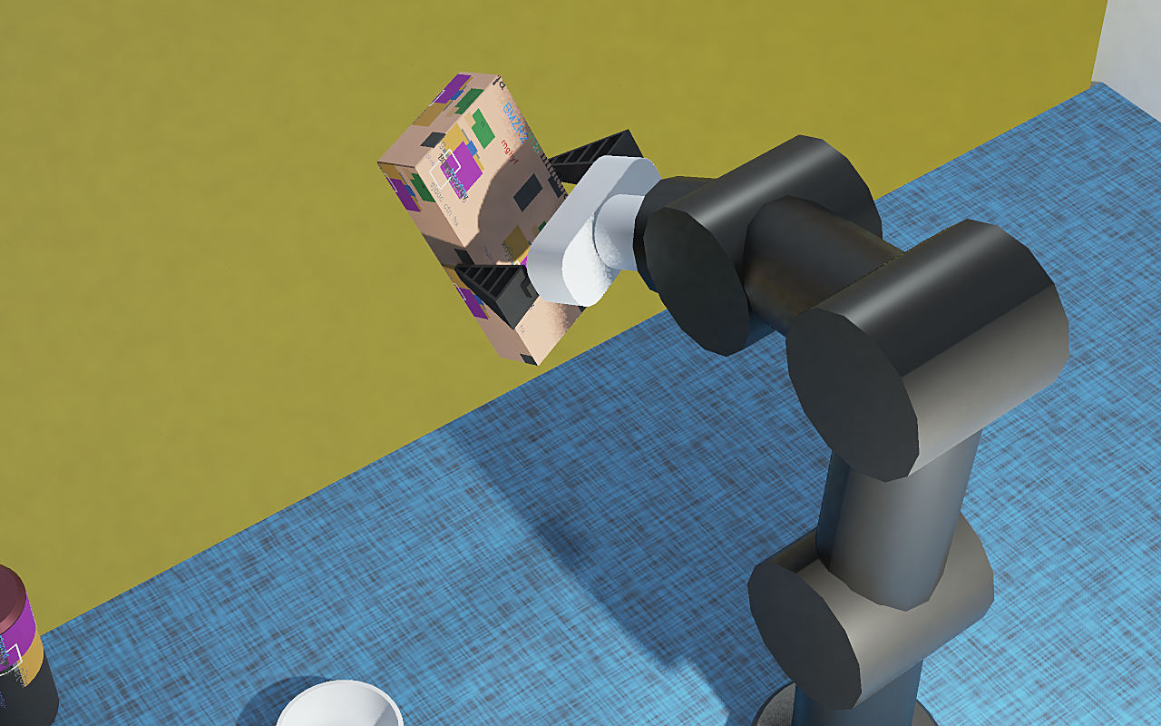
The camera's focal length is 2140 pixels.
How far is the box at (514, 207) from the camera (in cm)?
144.2
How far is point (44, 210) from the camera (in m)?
2.82
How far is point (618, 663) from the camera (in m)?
1.44
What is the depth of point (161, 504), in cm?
246.4
